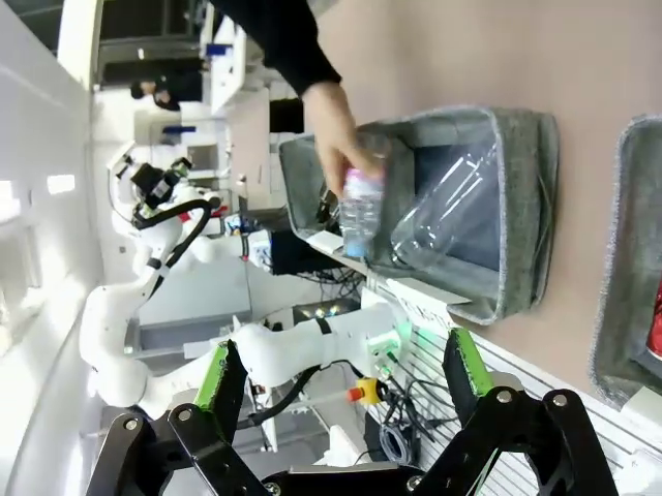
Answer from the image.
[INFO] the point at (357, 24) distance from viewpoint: 0.67m
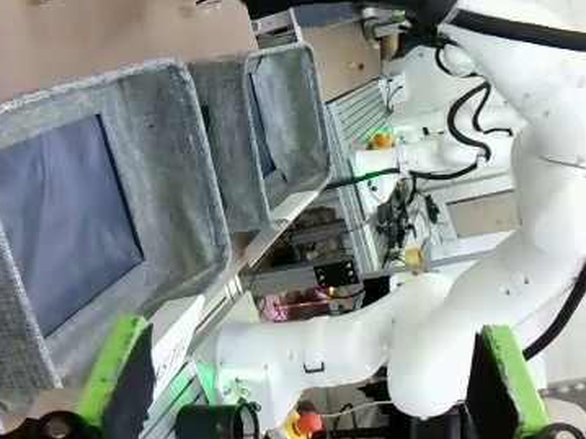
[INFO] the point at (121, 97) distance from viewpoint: 0.56m
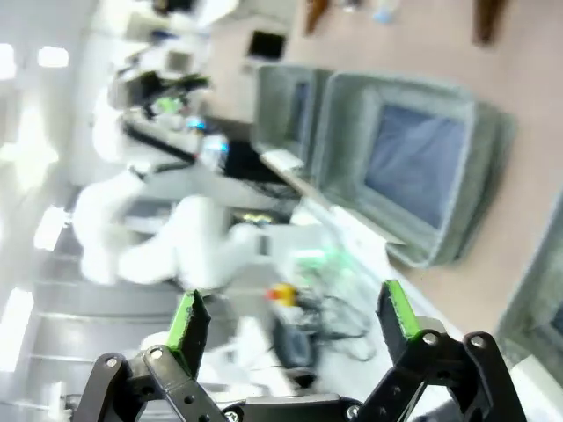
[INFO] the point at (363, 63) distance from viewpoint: 0.59m
